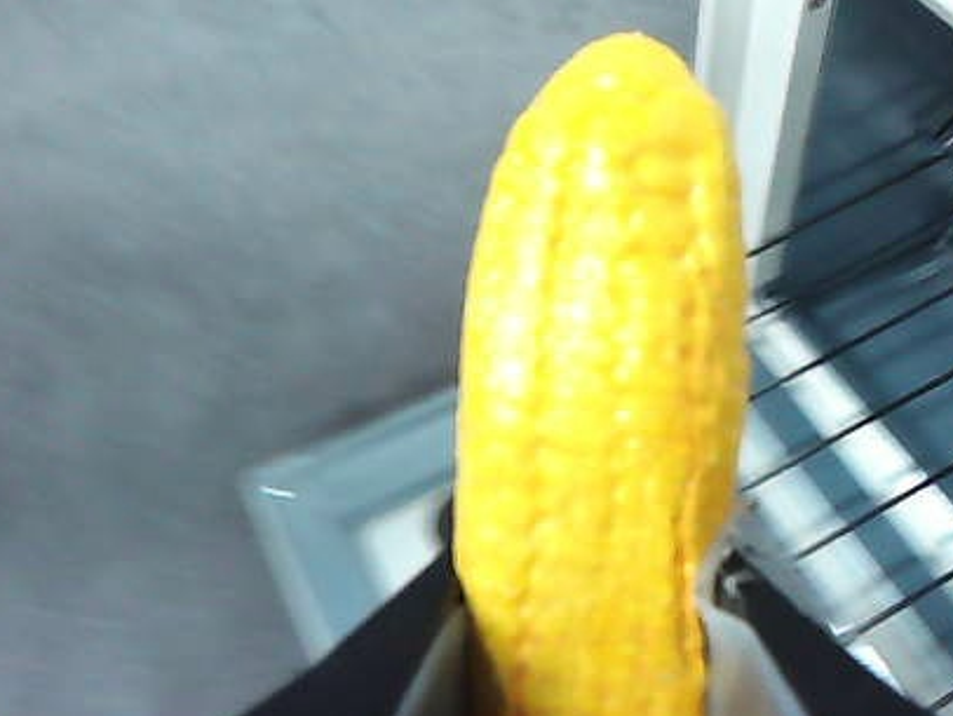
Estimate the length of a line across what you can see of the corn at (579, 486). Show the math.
True size ≈ 3.1 cm
Endpoints: (457, 481), (734, 493)
Apparent size = √((734 - 457)² + (493 - 481)²) = 277 px
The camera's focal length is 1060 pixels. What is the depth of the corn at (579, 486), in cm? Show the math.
Depth = focal length × true size / apparent size = 1060 × 3.1 / 277 = 11.9 cm
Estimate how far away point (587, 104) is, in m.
0.114
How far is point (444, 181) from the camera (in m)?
0.459
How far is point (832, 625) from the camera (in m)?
0.330
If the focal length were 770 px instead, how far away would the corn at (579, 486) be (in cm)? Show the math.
Depth = focal length × true size / apparent size = 770 × 3.1 / 277 = 8.6 cm
